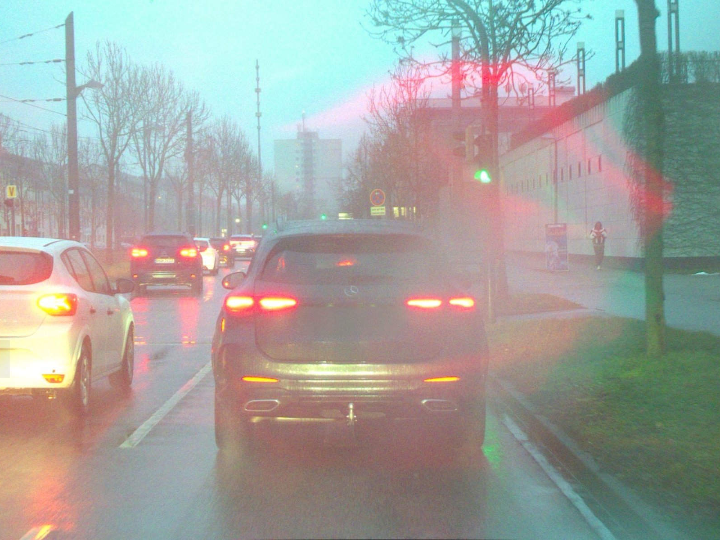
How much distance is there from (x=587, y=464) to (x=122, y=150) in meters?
50.8

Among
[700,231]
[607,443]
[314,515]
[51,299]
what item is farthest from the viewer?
[700,231]

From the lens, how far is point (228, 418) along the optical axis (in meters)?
9.53

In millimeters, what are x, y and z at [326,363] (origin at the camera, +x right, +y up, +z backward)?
(-210, -572, -9535)

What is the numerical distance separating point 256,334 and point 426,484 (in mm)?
1396

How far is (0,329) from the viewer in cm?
1179

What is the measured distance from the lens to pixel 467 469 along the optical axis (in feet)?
31.2

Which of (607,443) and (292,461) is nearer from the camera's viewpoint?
(292,461)

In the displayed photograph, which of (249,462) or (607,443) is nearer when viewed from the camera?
(249,462)

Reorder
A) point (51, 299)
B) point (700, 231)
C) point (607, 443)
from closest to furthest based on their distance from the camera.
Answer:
point (607, 443) < point (51, 299) < point (700, 231)

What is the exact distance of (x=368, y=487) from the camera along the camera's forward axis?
9494mm

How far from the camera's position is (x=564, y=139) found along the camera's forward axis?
31.2 feet

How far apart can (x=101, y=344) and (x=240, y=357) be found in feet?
8.71

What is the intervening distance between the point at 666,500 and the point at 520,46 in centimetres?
1932

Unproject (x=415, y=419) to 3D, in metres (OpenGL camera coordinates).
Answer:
(0.34, -0.92, -9.56)

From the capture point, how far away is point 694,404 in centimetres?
1200

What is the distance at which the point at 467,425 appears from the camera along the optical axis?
31.2 feet

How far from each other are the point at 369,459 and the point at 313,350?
755 mm

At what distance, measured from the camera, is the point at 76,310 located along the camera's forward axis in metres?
12.0

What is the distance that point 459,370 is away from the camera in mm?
9567

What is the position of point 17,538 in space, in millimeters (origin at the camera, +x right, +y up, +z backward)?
(-2606, -2029, -11758)

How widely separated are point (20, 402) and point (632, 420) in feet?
15.1

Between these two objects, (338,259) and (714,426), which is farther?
(714,426)
